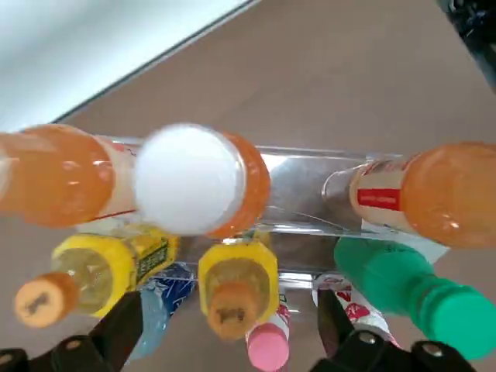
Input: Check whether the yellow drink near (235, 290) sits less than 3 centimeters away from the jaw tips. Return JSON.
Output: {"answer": true}
